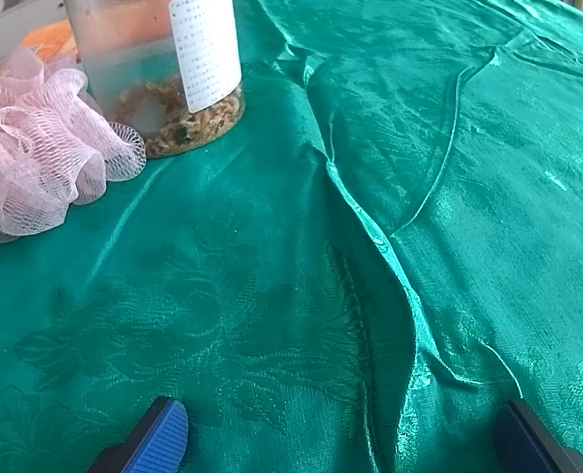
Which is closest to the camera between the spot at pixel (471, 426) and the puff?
the spot at pixel (471, 426)
